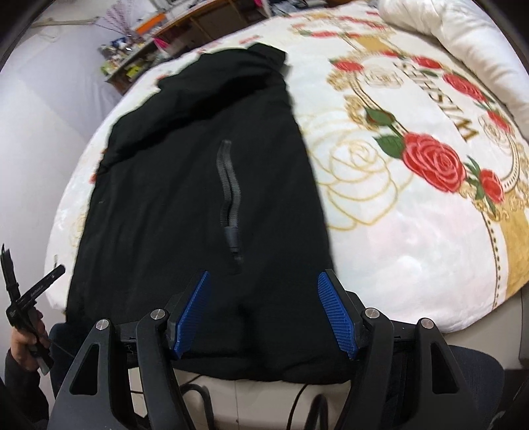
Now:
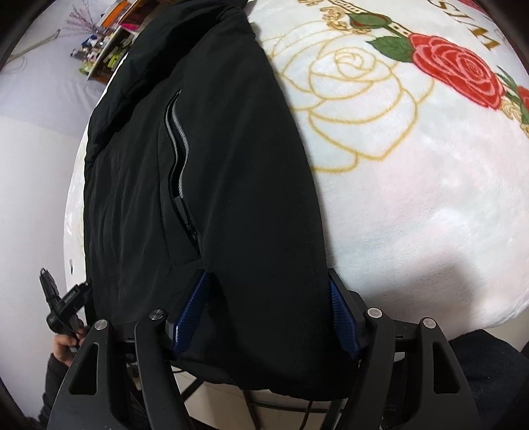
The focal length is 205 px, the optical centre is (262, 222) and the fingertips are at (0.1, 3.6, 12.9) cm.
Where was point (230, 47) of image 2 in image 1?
[278, 118]
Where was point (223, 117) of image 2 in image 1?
[275, 179]
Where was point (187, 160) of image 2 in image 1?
[240, 201]
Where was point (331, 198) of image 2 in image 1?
[337, 245]
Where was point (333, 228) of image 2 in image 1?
[337, 262]
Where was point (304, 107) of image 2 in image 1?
[324, 183]
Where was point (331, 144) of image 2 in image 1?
[340, 212]
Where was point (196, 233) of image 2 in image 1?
[242, 255]
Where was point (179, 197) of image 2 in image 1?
[231, 227]
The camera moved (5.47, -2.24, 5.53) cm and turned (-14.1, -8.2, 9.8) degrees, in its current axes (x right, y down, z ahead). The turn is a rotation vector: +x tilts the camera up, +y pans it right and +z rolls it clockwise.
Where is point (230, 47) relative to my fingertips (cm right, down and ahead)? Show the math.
Same point in image 1: (278, 118)
Lens distortion: too large to triangulate
Estimated depth ≈ 14.2 cm
Right of the camera ≈ -3.2 cm
Down from the camera ≈ -16.9 cm
From the fingertips = (right, down, depth) - fingertips = (-3.2, -16.9, 14.2) - (0.1, 3.6, 12.9) = (-3.3, -20.5, 1.3) cm
If I closed now, would that point be between the fingertips? no
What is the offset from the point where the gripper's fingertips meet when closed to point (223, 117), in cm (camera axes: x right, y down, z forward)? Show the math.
Same point in image 1: (275, 179)
Lens distortion: significant, but it mostly cancels in the depth
Without the rotation = (275, 179) rotated by (14.1, 8.2, -9.8) degrees = (294, 117)
Shift in x = 294 - 223 = 71 px
Pixels from centre = 294 - 262 = 32 px
Depth = (focal length * move right - pixels from centre * move ahead) / shift = (205 * 5.47 - 32 * 5.53) / 71 = (1121.35 - 176.96) / 71 = 944.39 / 71 = 13.3 cm
Right of the camera ≈ -2.9 cm
Down from the camera ≈ -7.6 cm
From the fingertips = (right, down, depth) - fingertips = (-2.9, -7.6, 13.3) - (0.1, 3.6, 12.9) = (-3.0, -11.2, 0.4) cm
If I closed now, would that point be between the fingertips? no
